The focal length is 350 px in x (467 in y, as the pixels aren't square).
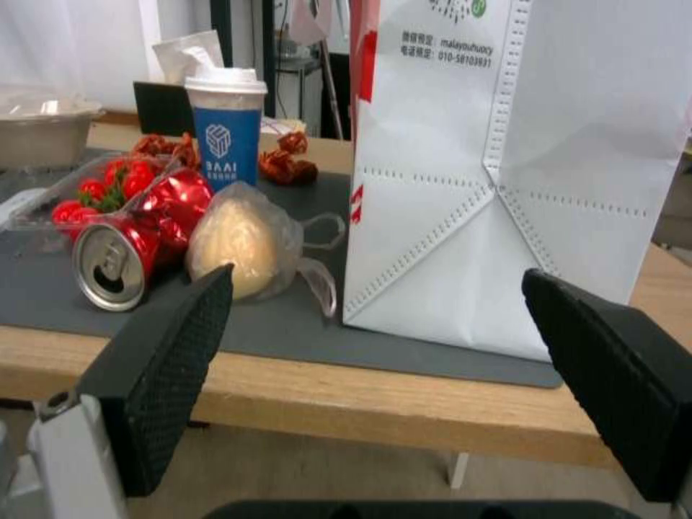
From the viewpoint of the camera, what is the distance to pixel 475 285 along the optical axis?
0.248 metres

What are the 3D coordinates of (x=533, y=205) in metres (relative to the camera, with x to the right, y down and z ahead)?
(0.123, -0.028, 0.228)

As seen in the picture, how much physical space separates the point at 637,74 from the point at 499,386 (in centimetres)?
16.0

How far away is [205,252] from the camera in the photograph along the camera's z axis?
285 mm

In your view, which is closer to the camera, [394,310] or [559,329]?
[559,329]

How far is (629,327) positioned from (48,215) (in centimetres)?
48.3

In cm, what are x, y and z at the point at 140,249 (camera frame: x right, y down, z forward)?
(-15.5, -0.7, 26.0)

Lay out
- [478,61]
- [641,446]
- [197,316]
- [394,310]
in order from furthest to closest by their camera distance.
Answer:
[394,310] > [478,61] > [197,316] > [641,446]

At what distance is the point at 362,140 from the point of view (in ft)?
0.762

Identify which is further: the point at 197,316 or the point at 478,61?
the point at 478,61

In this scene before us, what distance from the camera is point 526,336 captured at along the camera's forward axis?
0.250 m

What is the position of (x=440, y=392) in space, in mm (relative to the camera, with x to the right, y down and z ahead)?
(61, 63, 226)

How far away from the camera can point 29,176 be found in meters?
0.468

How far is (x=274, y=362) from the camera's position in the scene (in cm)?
24.3

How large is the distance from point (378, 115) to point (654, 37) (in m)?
0.153

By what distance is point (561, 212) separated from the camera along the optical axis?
0.224 m

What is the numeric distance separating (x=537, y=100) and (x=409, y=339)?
148 millimetres

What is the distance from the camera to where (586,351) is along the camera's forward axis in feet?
0.296

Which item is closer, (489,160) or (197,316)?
(197,316)

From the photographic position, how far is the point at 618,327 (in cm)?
8.4

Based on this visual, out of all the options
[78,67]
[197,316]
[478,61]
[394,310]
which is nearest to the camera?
[197,316]

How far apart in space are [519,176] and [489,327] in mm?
83

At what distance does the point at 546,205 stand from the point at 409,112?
100mm
